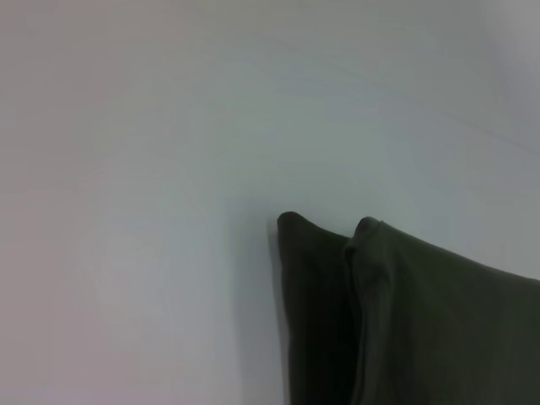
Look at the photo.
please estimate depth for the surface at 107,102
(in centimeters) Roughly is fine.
Roughly 28 centimeters.

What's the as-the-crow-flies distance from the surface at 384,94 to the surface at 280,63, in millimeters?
About 96 millimeters apart.

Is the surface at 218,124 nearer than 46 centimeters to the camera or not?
yes

